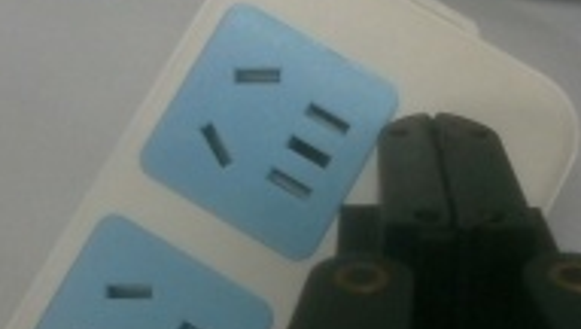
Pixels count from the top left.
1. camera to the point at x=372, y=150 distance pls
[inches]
Around 4.4 inches.
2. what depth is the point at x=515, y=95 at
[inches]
Its depth is about 4.3 inches.
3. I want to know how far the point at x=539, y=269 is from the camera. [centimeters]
Approximately 7.0 centimeters.
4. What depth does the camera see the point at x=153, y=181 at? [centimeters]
Approximately 11.8 centimeters.
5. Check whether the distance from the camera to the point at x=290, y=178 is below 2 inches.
nope
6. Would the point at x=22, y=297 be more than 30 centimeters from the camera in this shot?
nope
